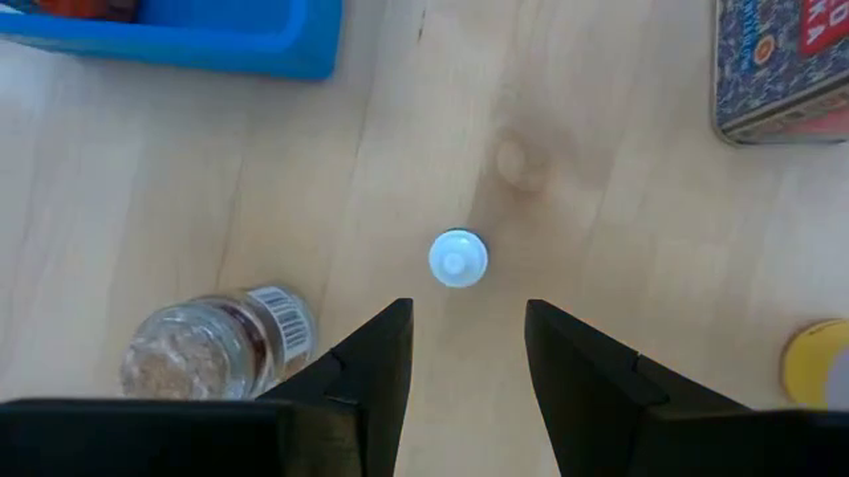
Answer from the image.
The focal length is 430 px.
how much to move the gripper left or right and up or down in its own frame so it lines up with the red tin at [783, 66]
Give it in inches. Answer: 3.3 right, then 2.4 up
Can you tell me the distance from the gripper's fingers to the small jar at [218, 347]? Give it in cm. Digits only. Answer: 7.2
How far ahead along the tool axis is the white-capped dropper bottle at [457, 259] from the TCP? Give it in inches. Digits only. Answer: 0.9
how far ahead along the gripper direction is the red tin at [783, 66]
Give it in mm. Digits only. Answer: 26
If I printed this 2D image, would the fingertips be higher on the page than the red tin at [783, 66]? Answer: no
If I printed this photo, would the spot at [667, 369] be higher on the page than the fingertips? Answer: no
